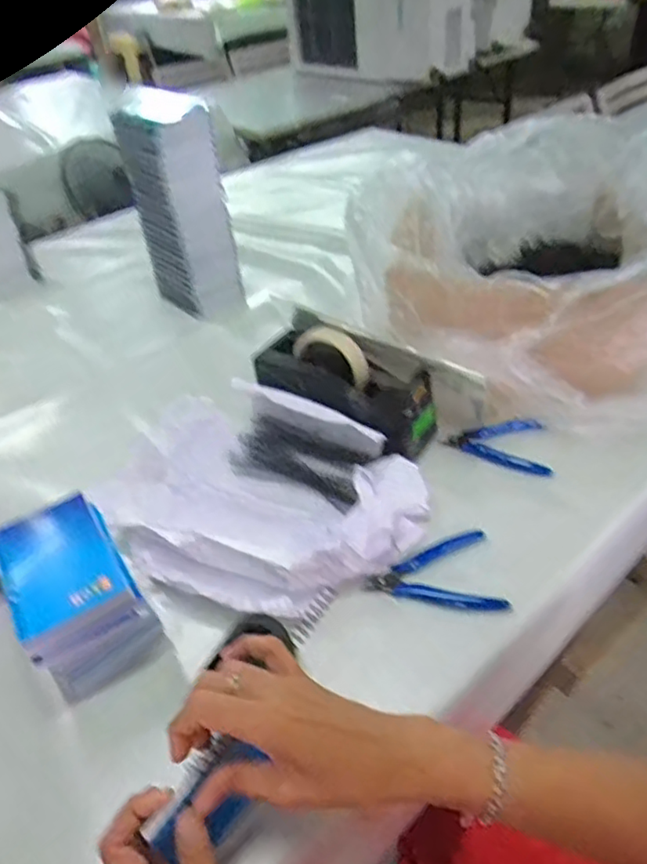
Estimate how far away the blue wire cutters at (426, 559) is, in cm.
55.3
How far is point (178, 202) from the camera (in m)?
0.864
